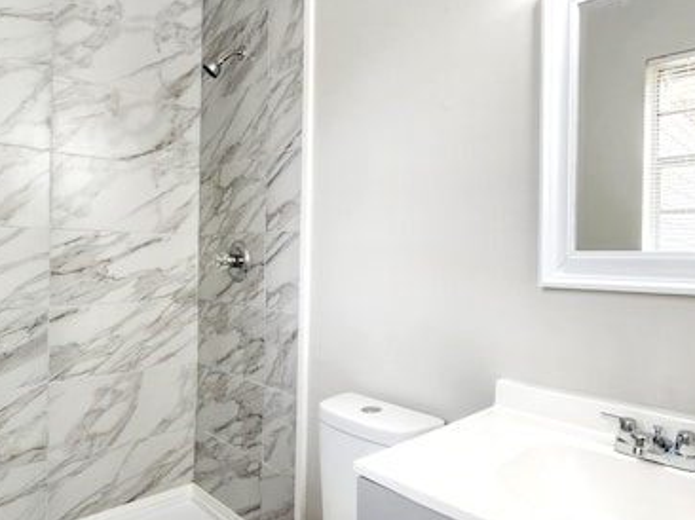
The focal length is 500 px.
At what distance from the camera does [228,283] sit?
223 cm

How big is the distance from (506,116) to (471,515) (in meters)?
0.89

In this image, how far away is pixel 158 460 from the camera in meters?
2.35

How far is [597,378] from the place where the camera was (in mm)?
1015

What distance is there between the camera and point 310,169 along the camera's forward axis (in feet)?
5.88

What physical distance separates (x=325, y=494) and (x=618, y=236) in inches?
41.2

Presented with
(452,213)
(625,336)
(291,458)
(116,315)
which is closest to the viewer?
(625,336)

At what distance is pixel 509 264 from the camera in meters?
1.18

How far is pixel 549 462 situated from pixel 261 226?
139cm

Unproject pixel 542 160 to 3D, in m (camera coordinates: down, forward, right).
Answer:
(-0.23, 1.10, 0.45)

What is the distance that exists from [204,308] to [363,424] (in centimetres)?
132

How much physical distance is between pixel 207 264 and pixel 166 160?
1.61 ft

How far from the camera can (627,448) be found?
2.97 feet

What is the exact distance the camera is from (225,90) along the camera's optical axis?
7.42 ft

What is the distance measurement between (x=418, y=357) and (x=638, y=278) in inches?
25.0

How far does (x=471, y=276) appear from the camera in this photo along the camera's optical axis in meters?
1.26

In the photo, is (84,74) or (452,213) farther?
(84,74)

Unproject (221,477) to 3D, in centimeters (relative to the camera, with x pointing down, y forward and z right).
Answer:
(93, 225, -52)

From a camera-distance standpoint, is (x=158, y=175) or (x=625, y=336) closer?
(x=625, y=336)

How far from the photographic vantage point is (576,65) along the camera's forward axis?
1.06 m

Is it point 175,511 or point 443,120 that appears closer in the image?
point 443,120

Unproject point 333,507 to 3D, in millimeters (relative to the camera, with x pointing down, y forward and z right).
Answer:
(691, 1415, -30)

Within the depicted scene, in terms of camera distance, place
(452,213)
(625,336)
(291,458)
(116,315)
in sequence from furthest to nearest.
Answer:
(116,315), (291,458), (452,213), (625,336)
